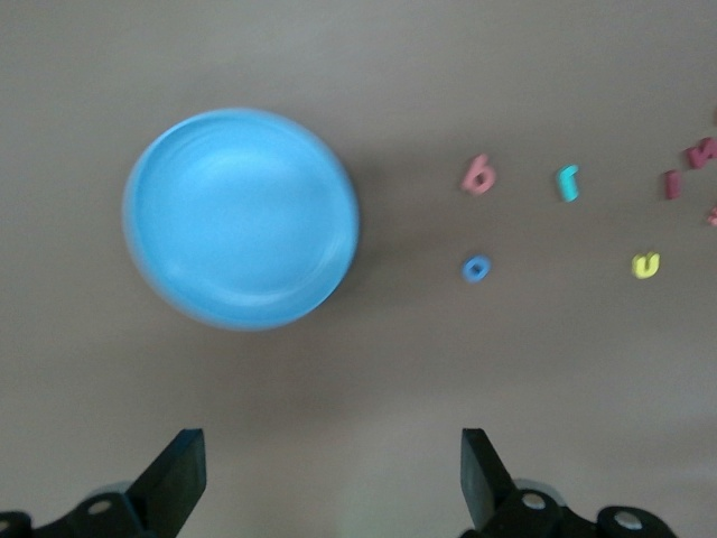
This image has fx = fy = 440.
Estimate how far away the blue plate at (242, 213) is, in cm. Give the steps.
Real size ≈ 20.1 cm
Edge pixels: (124, 219), (357, 219)
Size in pixels = 357 − 124 = 233 px
Distance = focal length × real size / size in pixels = 440 × 20.1 / 233 = 38.0 cm
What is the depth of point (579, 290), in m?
0.462
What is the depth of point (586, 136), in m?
0.401
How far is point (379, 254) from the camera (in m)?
0.428
